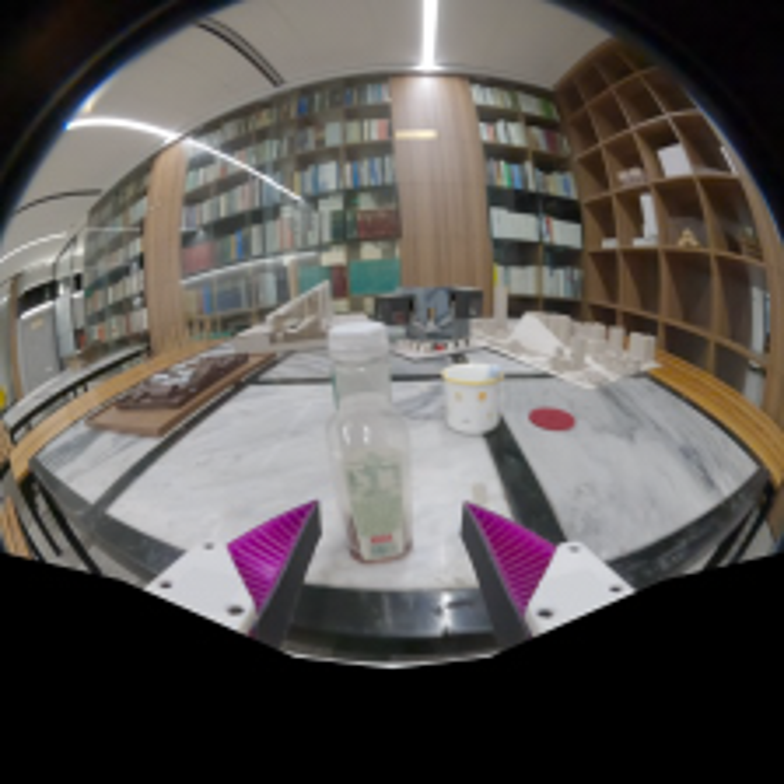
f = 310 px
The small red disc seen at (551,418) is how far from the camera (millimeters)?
492 millimeters
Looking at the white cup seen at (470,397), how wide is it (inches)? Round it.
3 inches
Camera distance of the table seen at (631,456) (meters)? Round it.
0.35 meters
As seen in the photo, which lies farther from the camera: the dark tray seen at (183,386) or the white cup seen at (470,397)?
the dark tray
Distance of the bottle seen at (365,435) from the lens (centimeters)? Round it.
20 centimeters
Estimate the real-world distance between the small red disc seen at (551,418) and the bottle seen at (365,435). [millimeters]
417 millimeters
